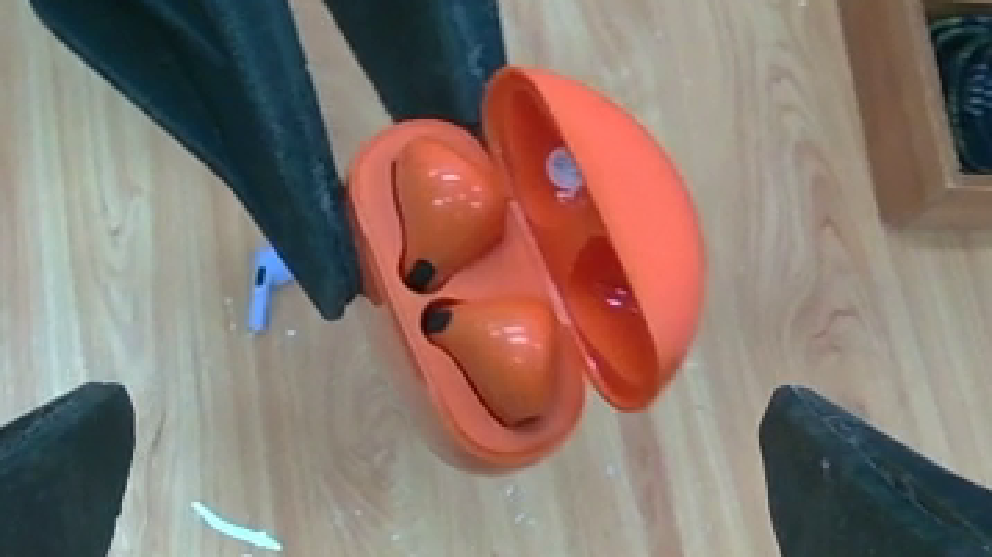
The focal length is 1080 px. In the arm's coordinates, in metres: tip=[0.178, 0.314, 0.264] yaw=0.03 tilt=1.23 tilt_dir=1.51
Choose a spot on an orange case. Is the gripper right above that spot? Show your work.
Orange case: at (599, 239)
Going straight down, the gripper lands at: (443, 414)
Offset right in the picture ≈ 0.015 m
Offset up in the picture ≈ 0.019 m
Picture right, in the arm's axes = (cos(yaw), sin(yaw)) = (cos(0.03), sin(0.03)) = (1.000, 0.030)
Picture up, in the arm's axes = (-sin(yaw), cos(yaw)) = (-0.030, 1.000)
Move = offset right · picture right + offset up · picture up = 0.015 · (1.000, 0.030) + 0.019 · (-0.030, 1.000) = (0.014, 0.019) m
Target = tip + move = (0.178, 0.314) + (0.014, 0.019) = (0.192, 0.333) m
Distance to move = √(0.014² + 0.019²) = 0.024 m
Lined up (within 0.02 m)? 0.024 ≥ 0.02, so no
